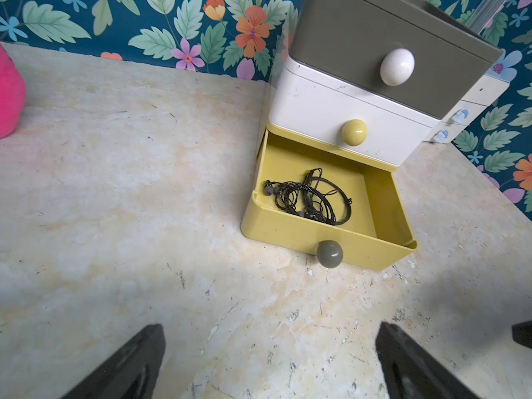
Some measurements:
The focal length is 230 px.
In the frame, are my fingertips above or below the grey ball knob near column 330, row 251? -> below
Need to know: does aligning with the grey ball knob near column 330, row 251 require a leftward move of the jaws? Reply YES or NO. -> NO
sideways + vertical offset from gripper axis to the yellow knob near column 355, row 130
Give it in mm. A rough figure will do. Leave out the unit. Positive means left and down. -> -92, -43
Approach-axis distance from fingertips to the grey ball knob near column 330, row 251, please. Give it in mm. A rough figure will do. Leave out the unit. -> 136
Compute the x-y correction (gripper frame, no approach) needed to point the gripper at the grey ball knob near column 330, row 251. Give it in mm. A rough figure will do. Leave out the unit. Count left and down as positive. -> -59, 63
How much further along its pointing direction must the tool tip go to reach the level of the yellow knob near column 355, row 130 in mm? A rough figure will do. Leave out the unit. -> 209
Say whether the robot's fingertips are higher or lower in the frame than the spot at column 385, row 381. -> higher
